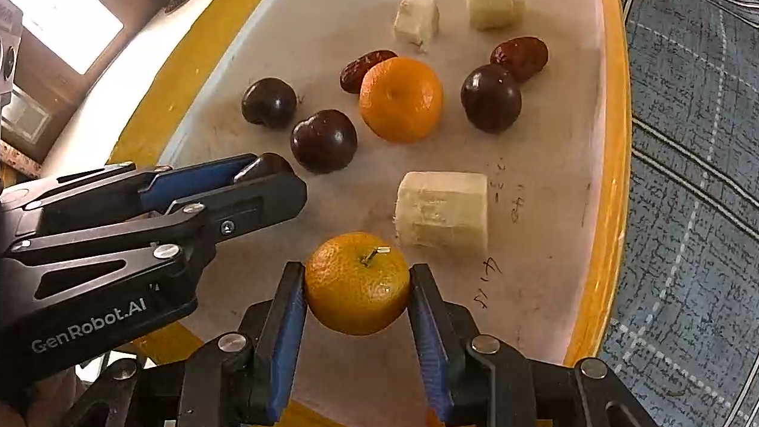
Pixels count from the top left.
From the image, the width of the stemmed mandarin at (357, 285) is estimated at 32mm.
